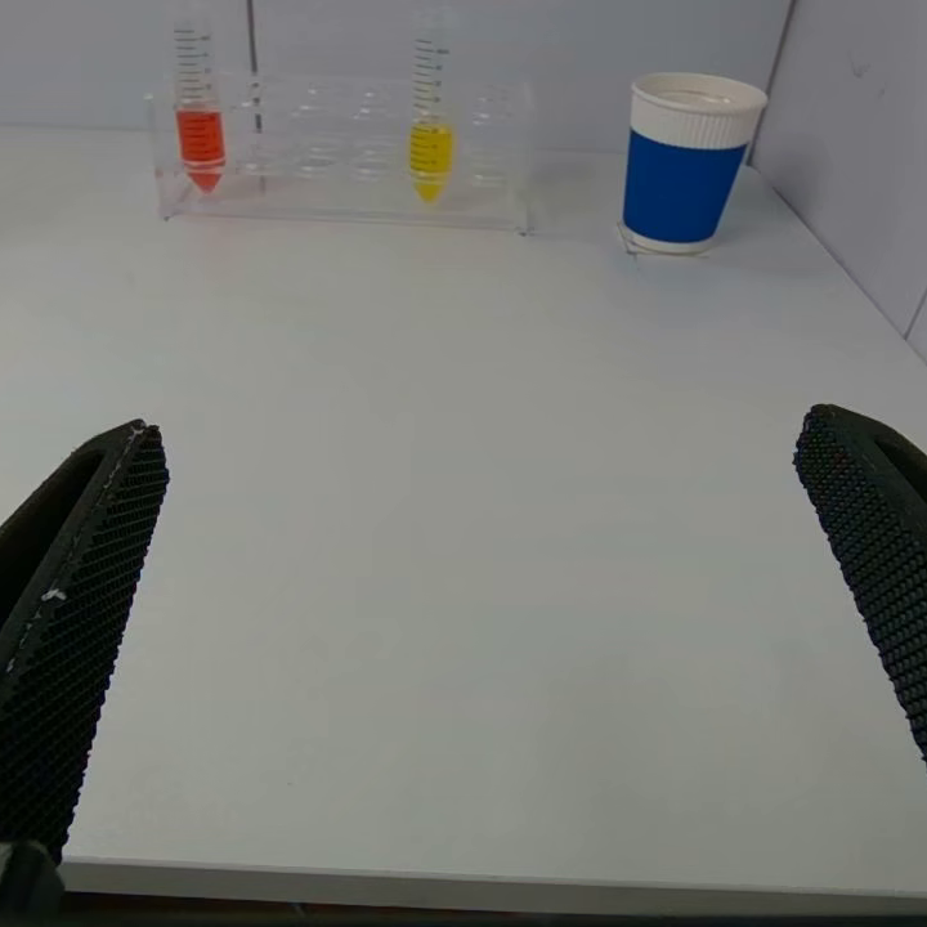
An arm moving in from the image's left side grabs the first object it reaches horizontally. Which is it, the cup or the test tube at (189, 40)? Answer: the test tube
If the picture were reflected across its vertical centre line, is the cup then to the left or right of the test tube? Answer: left
